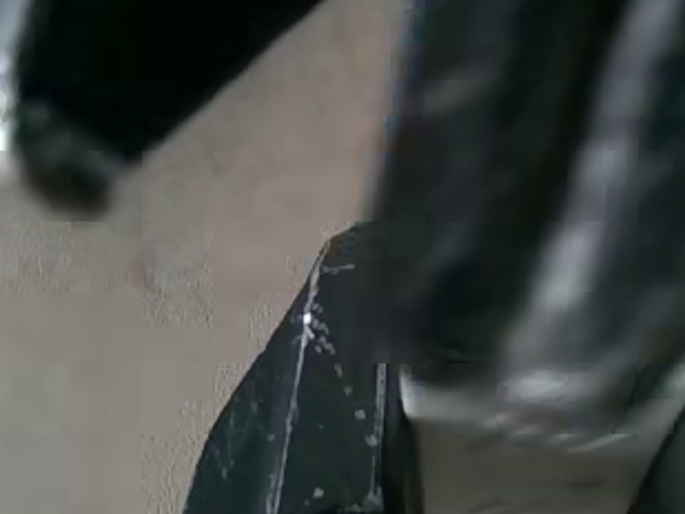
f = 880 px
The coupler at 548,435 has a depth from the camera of 2.8 inches.
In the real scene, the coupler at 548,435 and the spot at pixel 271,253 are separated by 2.0 inches, point to point.
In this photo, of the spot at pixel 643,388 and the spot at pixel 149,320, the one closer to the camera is the spot at pixel 643,388.
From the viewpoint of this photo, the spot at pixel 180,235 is 4.5 inches away.
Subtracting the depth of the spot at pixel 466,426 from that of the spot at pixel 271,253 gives 1.6 inches.
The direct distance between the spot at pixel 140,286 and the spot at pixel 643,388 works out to 2.6 inches.
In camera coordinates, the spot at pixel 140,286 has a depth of 4.4 inches.
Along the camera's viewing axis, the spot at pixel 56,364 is 4.2 inches out.
